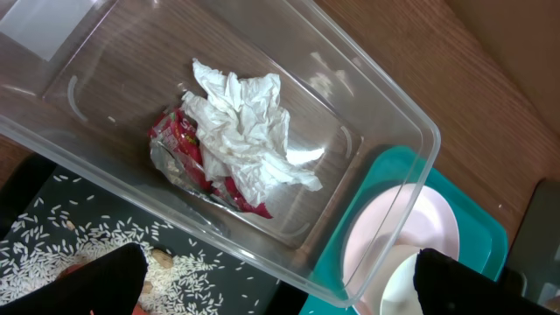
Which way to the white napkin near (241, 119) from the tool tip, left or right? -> left
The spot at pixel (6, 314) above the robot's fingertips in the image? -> no
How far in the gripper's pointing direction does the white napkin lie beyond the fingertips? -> 18 cm
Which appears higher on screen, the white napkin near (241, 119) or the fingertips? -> the white napkin near (241, 119)
